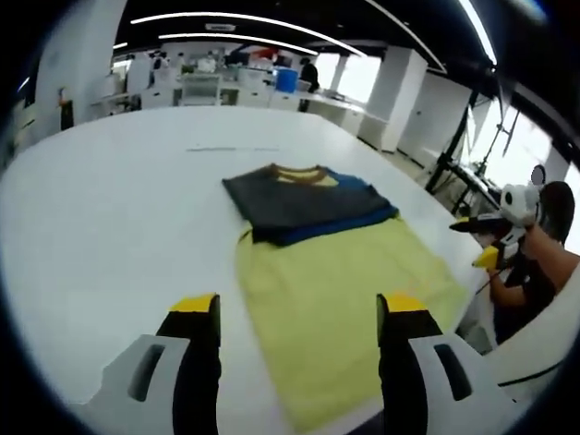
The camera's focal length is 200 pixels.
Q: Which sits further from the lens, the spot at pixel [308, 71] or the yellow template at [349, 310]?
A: the spot at pixel [308, 71]
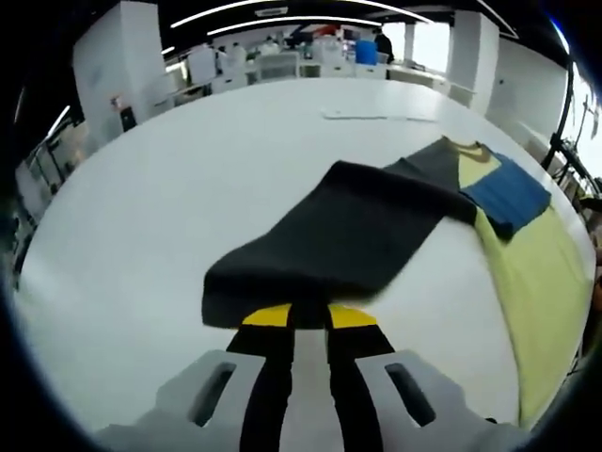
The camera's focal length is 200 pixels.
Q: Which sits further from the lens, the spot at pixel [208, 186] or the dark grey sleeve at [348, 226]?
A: the spot at pixel [208, 186]
